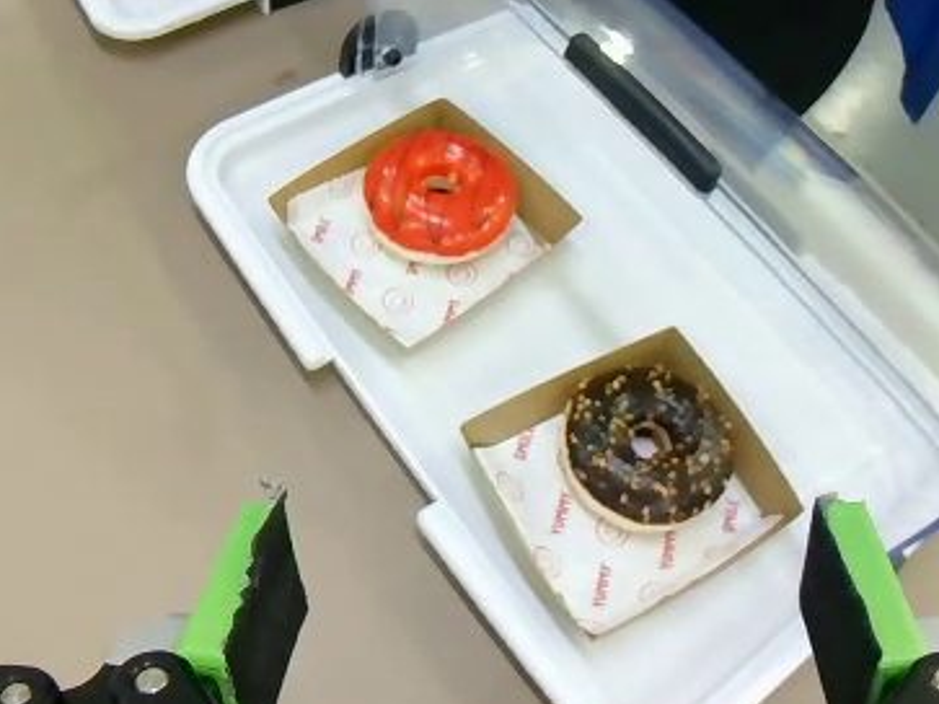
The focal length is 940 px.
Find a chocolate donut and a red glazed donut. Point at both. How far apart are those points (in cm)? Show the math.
Chocolate donut: at (666, 487), depth: about 46.9 cm
Red glazed donut: at (441, 192), depth: about 55.1 cm
Offset across the image: about 19.9 cm
Depth offset = 55.1 - 46.9 = 8.2 cm
Straight-line distance = sqrt(offset across the image^2 + depth offset^2) = sqrt(19.9^2 + 8.2^2) = 21.5 cm
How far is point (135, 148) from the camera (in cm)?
57.7
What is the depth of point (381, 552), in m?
0.462
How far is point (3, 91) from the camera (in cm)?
58.8
